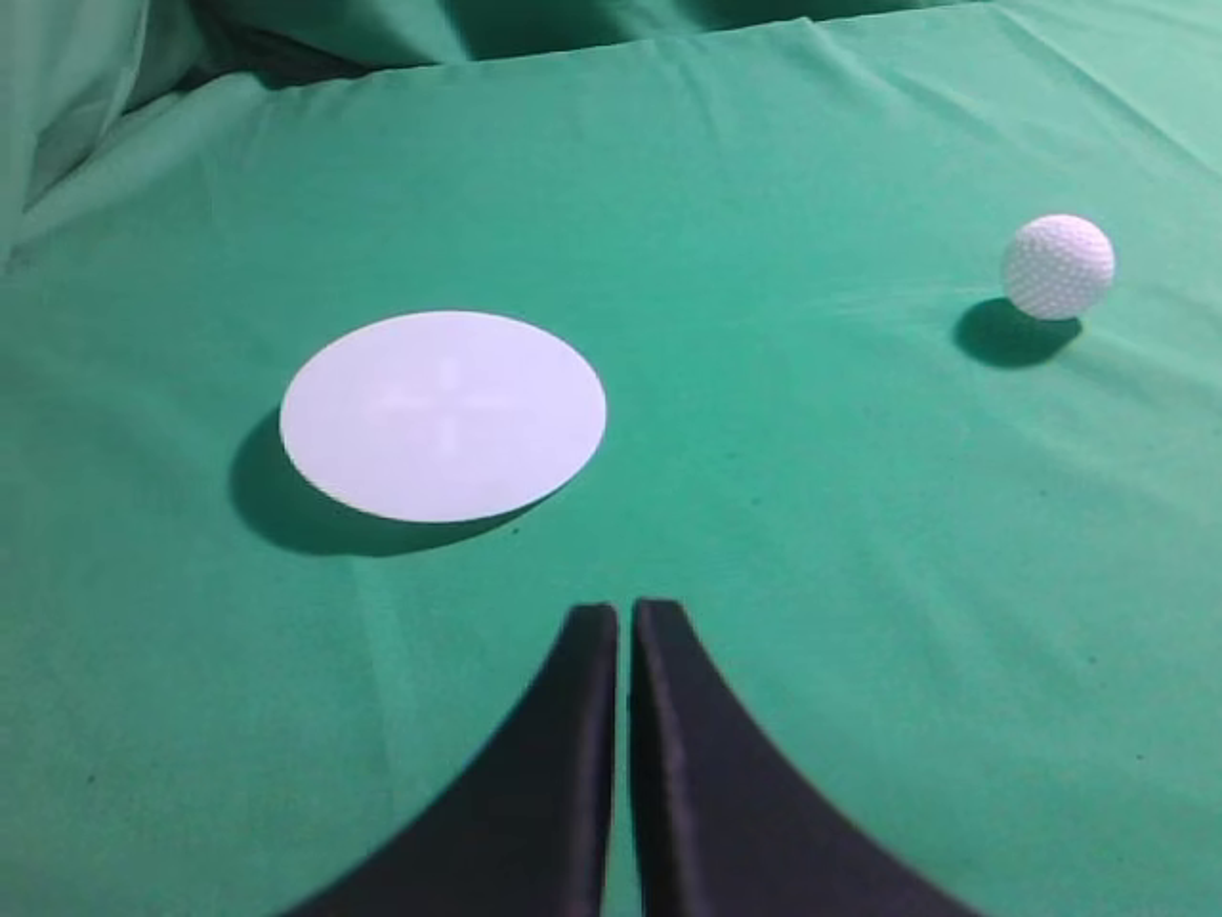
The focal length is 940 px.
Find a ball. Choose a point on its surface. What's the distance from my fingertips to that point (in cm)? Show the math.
Where the fingertips would meet: pixel (629, 674), depth ≈ 12.0 cm
Ball: pixel (1060, 264), depth ≈ 35.2 cm
Ahead = object depth − fingertip depth = 35.2 − 12.0 = 23.2 cm
Right of the fingertips ≈ 16.5 cm
Down from the fingertips ≈ -9.2 cm
Total distance = √(ahead² + right² + down²) = √(23.2² + 16.5² + (-9.2)²) = 29.9 cm
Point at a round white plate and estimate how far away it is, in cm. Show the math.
Location: (443, 413)
Edge pixels: (279, 417), (606, 417)
Span in the image = 606 − 279 = 327 px
Actual span ≈ 12.0 cm
Distance = focal length × actual span / span in the image = 940 × 12.0 / 327 = 34.5 cm
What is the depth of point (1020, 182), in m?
0.47
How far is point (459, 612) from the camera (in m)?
0.29
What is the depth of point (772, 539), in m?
0.30
